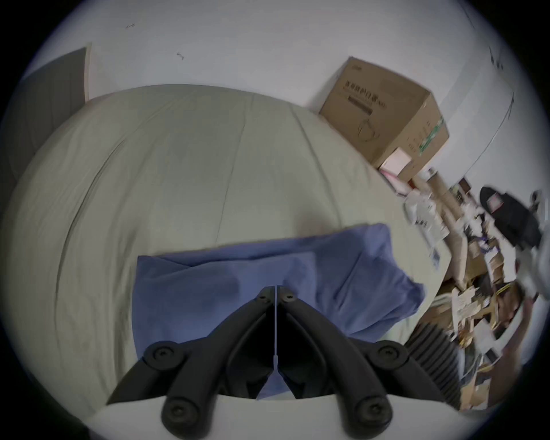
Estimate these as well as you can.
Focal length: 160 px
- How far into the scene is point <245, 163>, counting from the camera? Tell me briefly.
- Point <245, 163> sits 0.314 meters from the camera.
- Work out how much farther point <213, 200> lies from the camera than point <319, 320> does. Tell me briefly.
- With point <319, 320> set to zero depth, point <213, 200> sits at 0.170 meters.
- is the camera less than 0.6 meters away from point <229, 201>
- Yes
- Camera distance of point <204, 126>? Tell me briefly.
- Measured from the camera, point <204, 126> is 0.353 meters away.
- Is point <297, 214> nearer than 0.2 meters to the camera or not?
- No
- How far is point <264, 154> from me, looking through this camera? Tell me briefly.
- Point <264, 154> is at a depth of 0.355 meters.
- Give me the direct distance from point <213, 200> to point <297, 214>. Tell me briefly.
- The straight-line distance between point <213, 200> and point <297, 214> is 0.142 meters.
